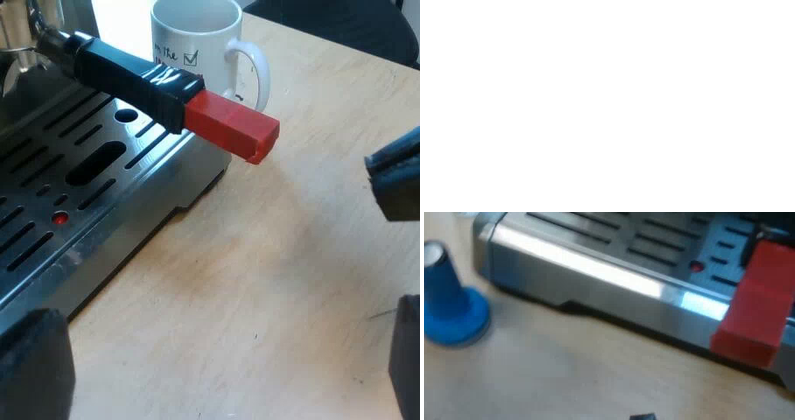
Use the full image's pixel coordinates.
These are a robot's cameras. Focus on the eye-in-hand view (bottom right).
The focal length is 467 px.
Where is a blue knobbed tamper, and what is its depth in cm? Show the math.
Location: (444, 302)
Opposite edges: (444, 244), (456, 344)
Size in the image = sqrt((456 - 444)^2 + (344 - 244)^2) = 101 px
True size: about 7.2 cm
Depth = focal length * true size / size in the image = 467 * 7.2 / 101 = 33.3 cm
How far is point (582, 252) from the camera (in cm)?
31.8
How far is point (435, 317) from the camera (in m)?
0.331
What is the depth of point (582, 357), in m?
0.339
